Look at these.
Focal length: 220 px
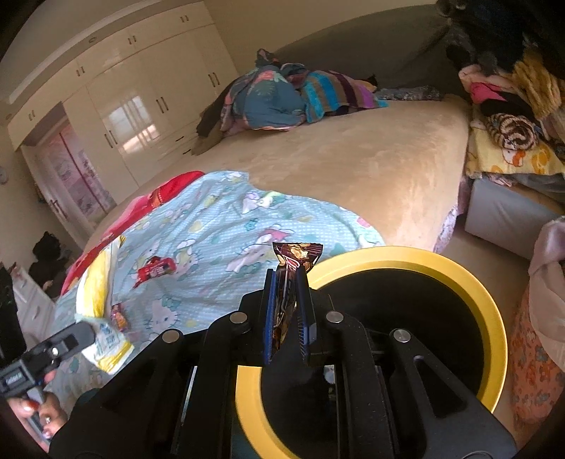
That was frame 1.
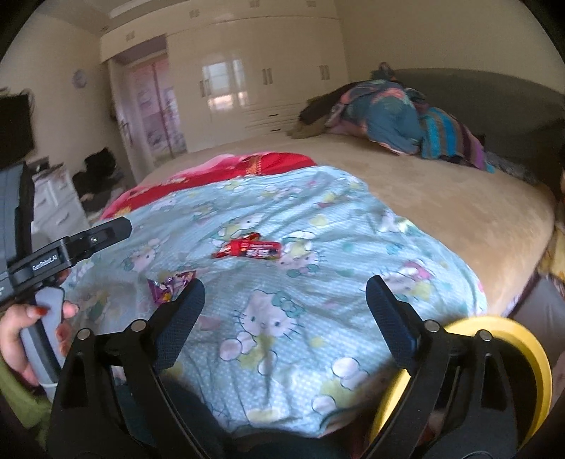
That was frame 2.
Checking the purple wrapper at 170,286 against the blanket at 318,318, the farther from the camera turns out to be the purple wrapper.
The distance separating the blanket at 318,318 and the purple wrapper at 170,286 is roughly 9.4 inches.
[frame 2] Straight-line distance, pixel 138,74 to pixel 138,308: 155.1 inches.
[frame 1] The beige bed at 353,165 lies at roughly 19.3 inches from the camera.
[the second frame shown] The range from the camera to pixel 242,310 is 11.2 inches.
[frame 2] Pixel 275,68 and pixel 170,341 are 118.8 inches apart.
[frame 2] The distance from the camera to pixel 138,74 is 91.2 inches.
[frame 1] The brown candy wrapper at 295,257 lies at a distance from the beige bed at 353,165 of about 16.8 inches.
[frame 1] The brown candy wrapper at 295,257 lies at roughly 5.1 inches from the camera.
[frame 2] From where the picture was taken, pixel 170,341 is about 2.8 inches away.
